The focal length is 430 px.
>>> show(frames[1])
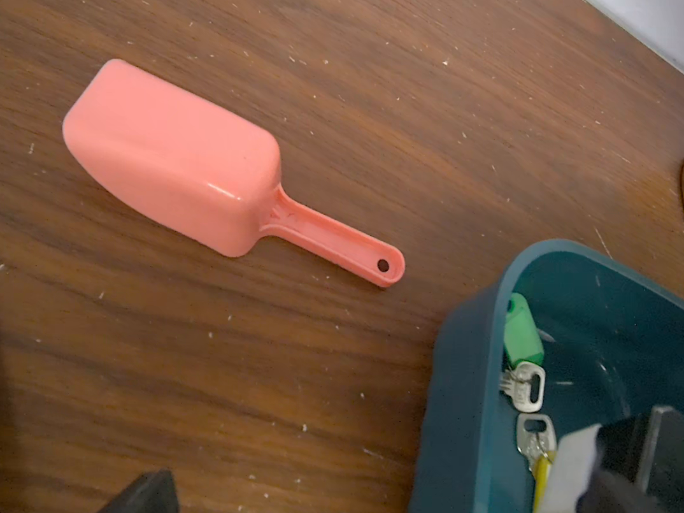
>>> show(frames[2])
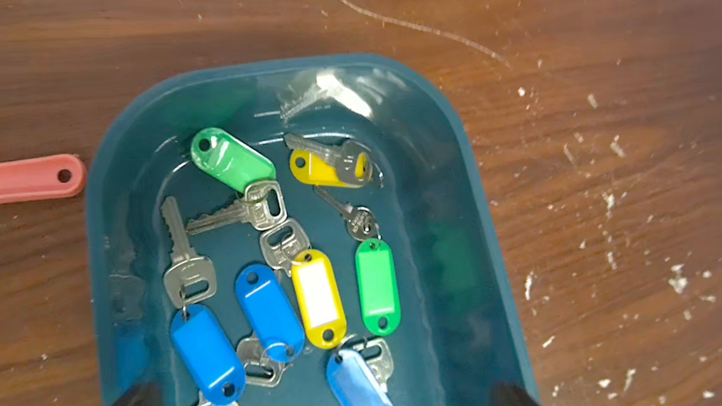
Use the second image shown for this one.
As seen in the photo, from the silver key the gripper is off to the right.
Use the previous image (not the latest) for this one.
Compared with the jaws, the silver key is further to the right in the image.
